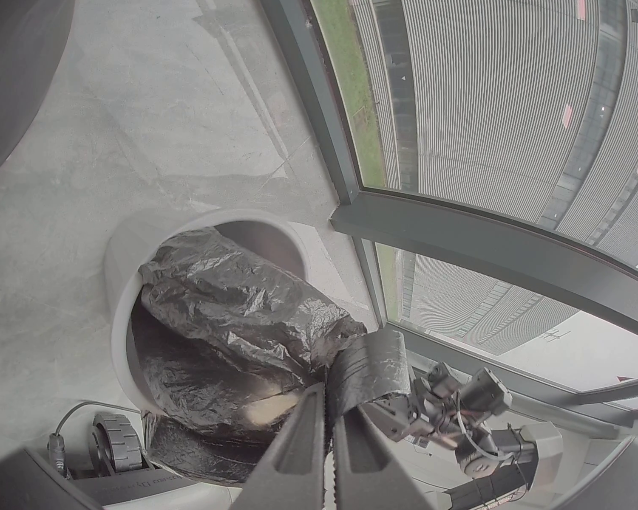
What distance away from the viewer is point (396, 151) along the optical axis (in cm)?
57.2

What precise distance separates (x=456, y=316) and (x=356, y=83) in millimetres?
1352

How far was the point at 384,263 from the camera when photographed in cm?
113.0

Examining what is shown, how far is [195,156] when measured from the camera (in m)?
0.332

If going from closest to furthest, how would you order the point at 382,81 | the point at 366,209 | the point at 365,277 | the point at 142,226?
the point at 142,226, the point at 382,81, the point at 366,209, the point at 365,277

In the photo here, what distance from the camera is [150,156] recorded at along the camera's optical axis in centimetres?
27.1

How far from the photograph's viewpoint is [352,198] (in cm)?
72.4

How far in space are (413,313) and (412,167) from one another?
47.09 inches

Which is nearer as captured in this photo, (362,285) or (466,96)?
(466,96)

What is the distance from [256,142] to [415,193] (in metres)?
0.490

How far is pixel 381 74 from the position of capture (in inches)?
16.30

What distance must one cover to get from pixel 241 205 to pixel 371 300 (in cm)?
115.8

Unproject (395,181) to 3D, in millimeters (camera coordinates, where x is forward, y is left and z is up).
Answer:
(664, -239, 234)

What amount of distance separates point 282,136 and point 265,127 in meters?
0.051

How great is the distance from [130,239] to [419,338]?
204.9cm

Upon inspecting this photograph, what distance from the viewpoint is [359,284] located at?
1138 mm

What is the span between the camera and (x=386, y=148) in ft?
1.910

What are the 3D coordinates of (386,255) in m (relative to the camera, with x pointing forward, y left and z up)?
(1.070, -0.334, -0.002)

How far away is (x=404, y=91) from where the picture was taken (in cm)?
42.2

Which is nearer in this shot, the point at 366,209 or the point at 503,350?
the point at 366,209

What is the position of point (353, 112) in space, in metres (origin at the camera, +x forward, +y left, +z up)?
(0.537, -0.091, 0.386)

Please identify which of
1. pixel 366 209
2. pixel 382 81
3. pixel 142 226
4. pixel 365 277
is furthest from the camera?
pixel 365 277
